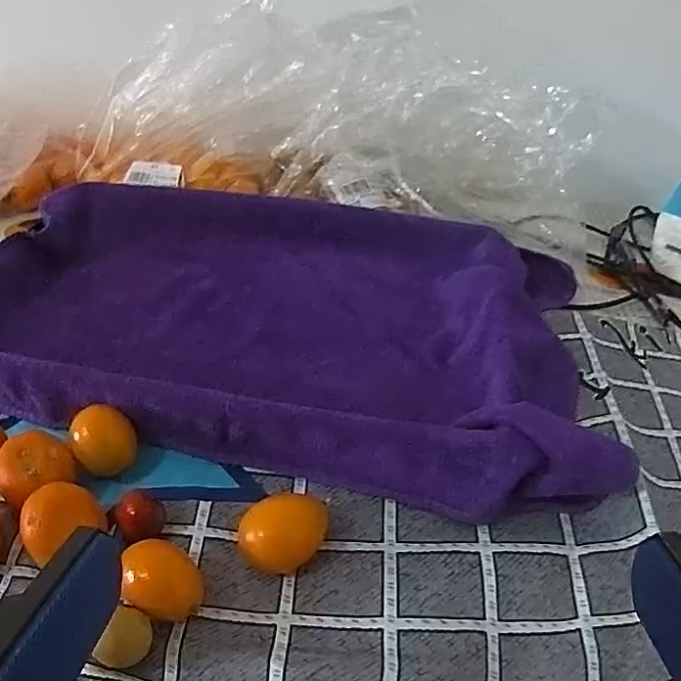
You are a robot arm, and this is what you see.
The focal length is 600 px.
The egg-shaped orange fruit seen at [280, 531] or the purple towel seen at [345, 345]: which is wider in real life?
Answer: The purple towel.
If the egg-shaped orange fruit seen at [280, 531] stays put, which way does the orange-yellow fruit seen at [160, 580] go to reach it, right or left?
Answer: Right.
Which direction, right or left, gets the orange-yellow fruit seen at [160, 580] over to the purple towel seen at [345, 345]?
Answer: Right.
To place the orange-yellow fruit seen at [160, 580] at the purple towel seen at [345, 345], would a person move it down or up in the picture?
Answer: Up.
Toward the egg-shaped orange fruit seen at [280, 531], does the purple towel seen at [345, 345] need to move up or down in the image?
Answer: Down.
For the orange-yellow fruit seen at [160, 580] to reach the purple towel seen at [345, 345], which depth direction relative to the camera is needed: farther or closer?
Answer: Farther.
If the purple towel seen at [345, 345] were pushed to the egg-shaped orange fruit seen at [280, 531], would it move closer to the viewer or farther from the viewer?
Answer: Closer.
